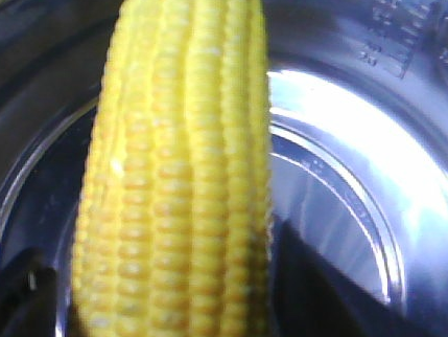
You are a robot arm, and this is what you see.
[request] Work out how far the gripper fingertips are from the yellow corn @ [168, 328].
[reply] 3 cm away.
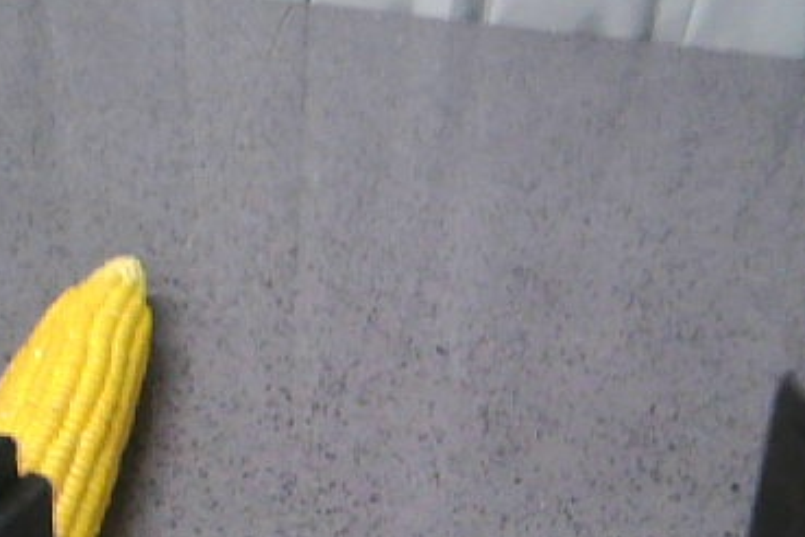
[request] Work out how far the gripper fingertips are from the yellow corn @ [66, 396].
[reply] 27 cm away.
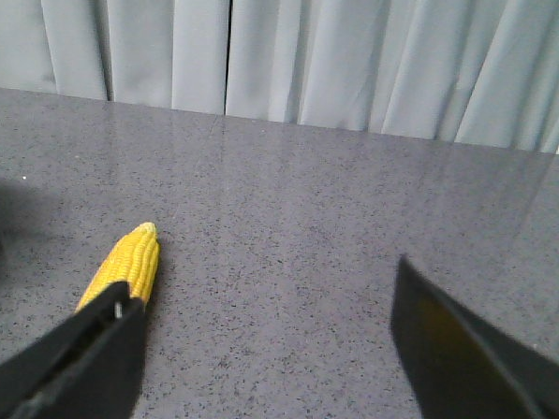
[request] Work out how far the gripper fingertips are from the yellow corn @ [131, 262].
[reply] 30 cm away.
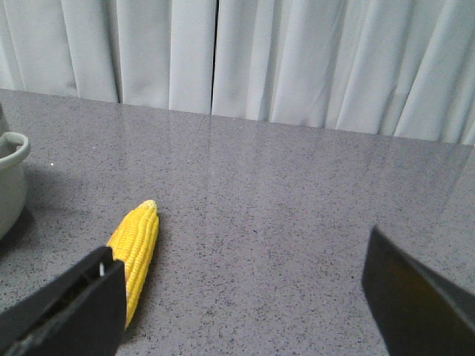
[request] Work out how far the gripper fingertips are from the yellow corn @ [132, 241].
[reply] 28 cm away.
